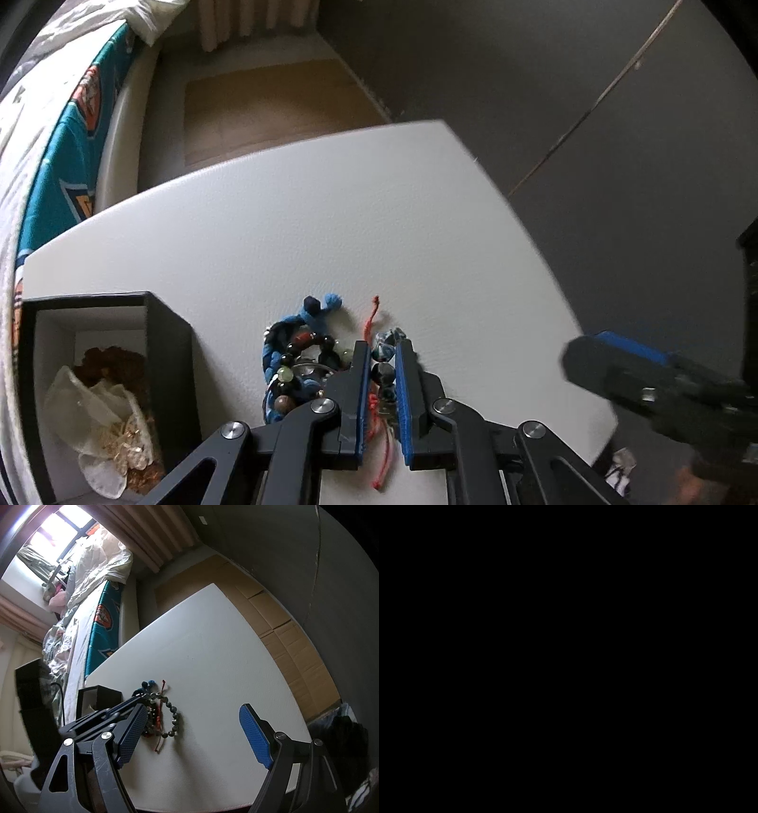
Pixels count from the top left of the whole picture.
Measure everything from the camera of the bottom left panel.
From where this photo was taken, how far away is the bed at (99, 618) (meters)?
Around 0.551 m.

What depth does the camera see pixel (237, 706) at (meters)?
Around 0.170 m.

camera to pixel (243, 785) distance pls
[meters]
Around 0.128 m.

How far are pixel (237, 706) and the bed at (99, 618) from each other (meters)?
Around 0.670 m.

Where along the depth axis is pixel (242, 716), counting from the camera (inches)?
Around 4.3 in.

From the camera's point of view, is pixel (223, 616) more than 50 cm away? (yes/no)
No.

